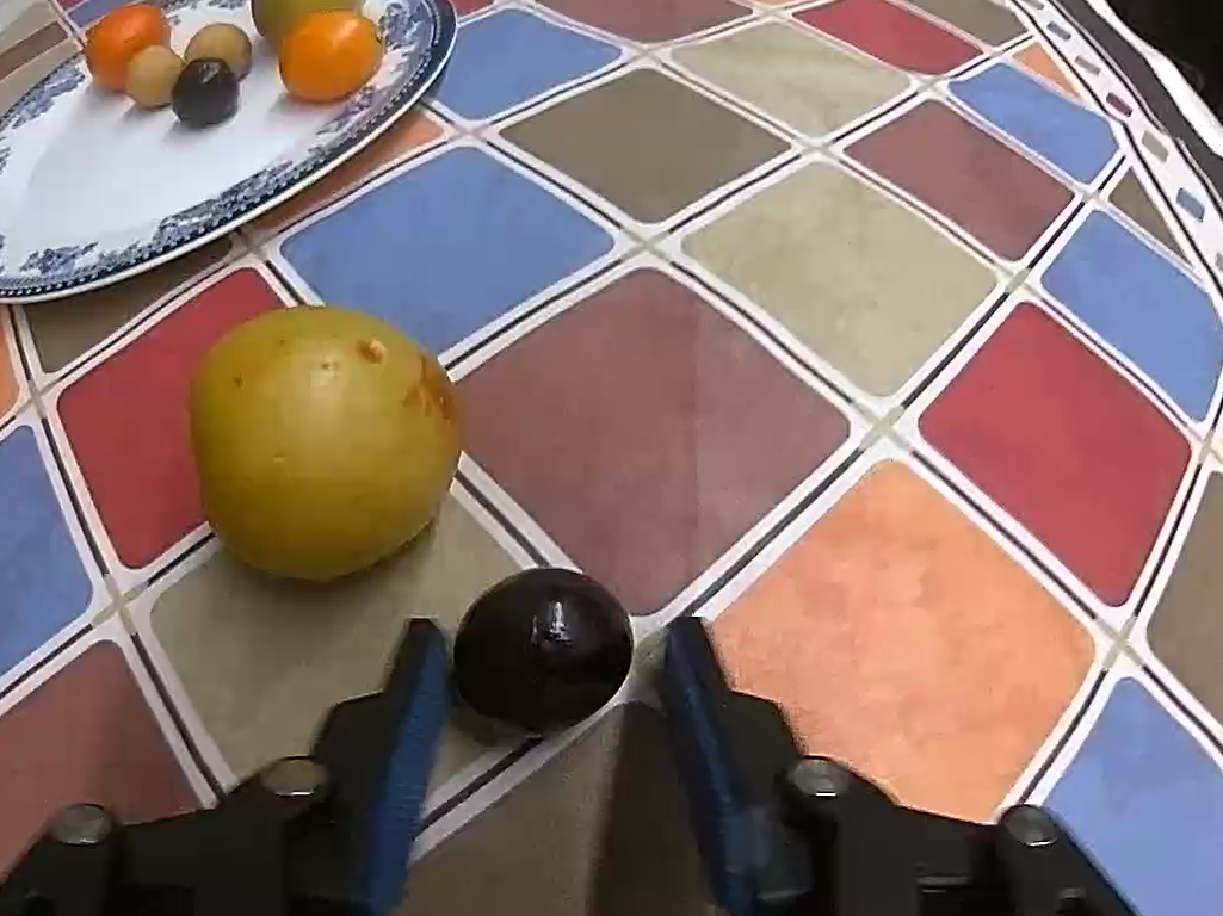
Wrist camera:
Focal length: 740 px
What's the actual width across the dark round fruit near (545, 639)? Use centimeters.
2.7 centimeters

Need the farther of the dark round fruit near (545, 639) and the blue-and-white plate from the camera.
the blue-and-white plate

